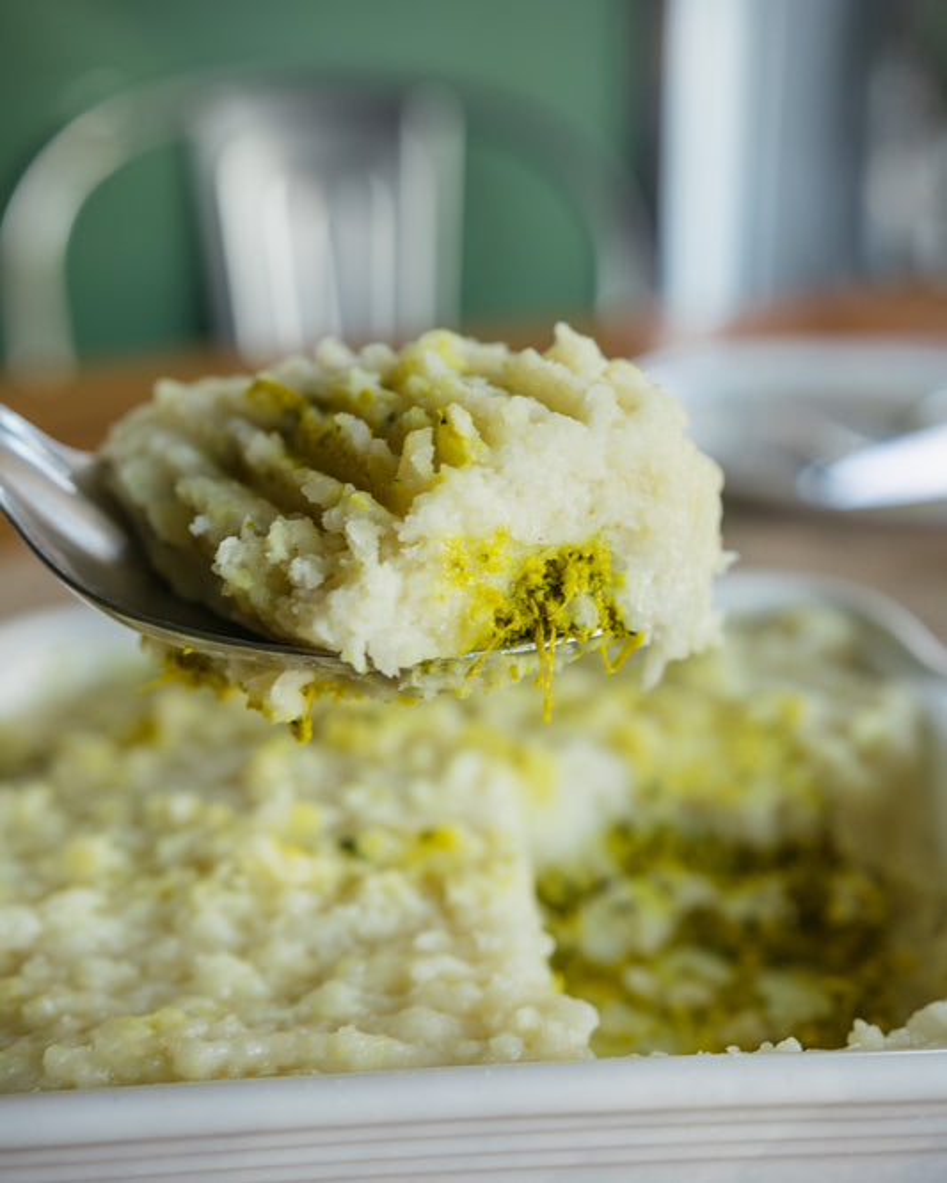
I want to know how far the chair backrest located at (329, 210) is from the camera. Roughly is fine. Answer: Around 1178 mm.
